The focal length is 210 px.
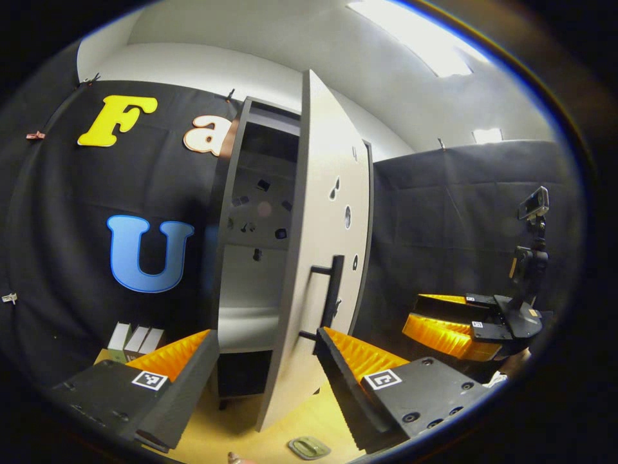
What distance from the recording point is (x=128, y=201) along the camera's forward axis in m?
0.518

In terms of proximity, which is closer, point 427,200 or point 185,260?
point 185,260

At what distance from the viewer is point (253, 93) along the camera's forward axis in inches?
38.18

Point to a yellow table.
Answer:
(242,438)

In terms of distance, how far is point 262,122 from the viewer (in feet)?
1.306

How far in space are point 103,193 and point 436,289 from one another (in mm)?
1621

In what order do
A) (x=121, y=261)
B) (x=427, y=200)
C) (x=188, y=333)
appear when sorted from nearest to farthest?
(x=121, y=261) < (x=188, y=333) < (x=427, y=200)

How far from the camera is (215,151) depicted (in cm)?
75.8

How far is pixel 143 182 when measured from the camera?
55.9 cm

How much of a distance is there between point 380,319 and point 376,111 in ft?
7.553

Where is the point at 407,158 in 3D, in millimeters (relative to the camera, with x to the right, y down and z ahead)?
(694, -549, 1205)

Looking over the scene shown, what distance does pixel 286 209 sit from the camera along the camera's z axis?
29.63 inches

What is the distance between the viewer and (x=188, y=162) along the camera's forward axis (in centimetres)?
68.1

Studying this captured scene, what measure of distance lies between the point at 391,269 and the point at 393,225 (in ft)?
0.950

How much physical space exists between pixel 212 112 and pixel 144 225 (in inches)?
26.59

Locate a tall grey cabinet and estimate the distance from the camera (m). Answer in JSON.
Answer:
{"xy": [254, 271], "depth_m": 0.671}

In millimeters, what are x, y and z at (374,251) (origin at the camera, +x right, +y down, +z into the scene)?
(406, 128, 1208)

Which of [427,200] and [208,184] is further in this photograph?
[427,200]

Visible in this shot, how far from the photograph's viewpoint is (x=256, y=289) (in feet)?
2.208
